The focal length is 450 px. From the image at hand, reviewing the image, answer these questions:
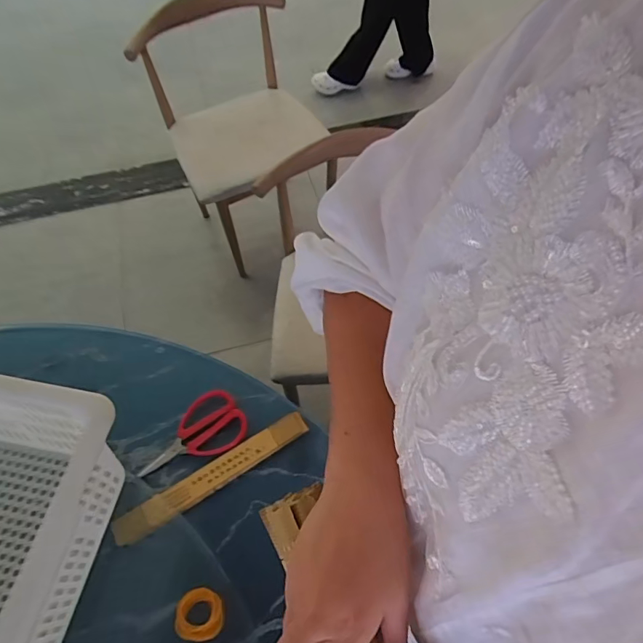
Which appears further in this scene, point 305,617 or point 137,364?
point 137,364

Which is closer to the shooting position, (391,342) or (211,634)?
(391,342)

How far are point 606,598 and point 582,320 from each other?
0.366 feet

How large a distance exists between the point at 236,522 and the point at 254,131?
1.253m

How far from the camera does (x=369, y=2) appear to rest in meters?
2.136

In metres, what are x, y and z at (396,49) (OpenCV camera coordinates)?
(0.402, -1.468, 2.442)

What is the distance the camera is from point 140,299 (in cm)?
168.1

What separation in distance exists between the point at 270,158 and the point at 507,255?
150.7 cm

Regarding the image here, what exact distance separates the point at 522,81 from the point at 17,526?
687 millimetres

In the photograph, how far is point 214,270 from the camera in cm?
178.4

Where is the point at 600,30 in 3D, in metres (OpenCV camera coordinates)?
(0.105, -0.110, 0.171)

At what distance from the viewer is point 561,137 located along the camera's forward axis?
0.604ft

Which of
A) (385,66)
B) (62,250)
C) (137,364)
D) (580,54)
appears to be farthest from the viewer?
(385,66)

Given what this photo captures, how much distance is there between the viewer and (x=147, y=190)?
2.014 metres

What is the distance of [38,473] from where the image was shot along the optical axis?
0.591m

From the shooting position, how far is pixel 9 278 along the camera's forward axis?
1.791 meters

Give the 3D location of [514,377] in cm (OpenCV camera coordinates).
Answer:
(8.6, 2.5, 20.3)

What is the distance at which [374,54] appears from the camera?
7.767 ft

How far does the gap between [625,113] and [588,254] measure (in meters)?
0.051

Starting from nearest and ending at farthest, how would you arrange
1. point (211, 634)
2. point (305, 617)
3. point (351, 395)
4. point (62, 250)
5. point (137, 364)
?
point (305, 617)
point (351, 395)
point (211, 634)
point (137, 364)
point (62, 250)

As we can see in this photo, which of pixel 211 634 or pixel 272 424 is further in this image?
pixel 272 424

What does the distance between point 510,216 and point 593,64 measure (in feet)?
0.204

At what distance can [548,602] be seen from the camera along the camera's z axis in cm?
20.2
